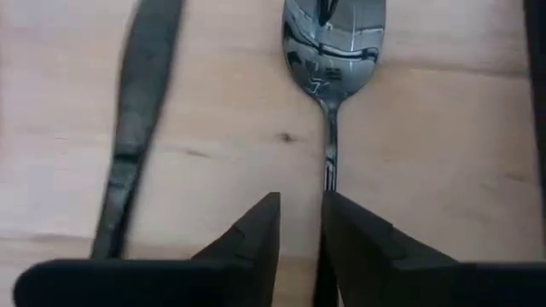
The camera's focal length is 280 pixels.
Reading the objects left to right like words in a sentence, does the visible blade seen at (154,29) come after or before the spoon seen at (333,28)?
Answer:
Before
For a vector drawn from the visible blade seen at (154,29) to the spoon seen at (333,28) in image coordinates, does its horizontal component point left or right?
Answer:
Right
